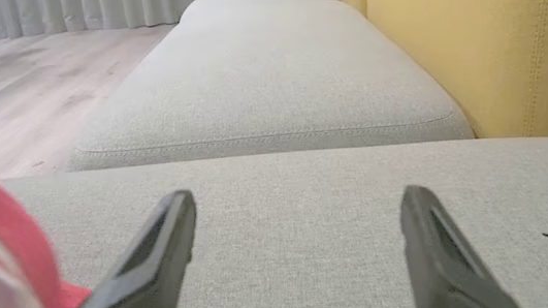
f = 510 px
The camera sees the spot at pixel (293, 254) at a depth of 32 centimetres.
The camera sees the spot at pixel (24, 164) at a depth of 153 centimetres.
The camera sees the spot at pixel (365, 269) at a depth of 30 centimetres.
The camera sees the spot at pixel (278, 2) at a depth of 156 centimetres.
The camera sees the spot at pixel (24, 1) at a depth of 380 centimetres.
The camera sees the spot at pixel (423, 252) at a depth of 9 centimetres.
